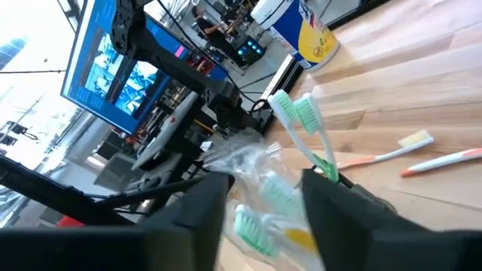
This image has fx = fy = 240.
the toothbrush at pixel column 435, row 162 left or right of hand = right
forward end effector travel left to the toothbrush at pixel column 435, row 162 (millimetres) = 132
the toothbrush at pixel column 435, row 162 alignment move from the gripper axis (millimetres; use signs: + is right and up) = 193, -59
